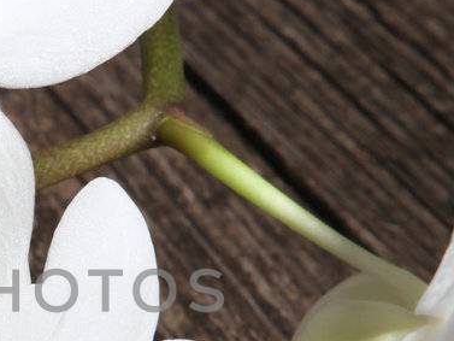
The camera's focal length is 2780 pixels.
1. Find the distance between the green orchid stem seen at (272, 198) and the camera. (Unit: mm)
About 402 mm
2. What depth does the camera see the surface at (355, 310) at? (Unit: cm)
About 39.8 cm
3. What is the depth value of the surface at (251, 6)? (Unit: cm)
About 56.1 cm
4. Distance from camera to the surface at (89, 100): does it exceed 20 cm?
Yep
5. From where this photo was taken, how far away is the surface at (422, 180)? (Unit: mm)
About 526 mm
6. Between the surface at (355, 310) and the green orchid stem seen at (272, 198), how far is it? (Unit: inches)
About 0.8 in
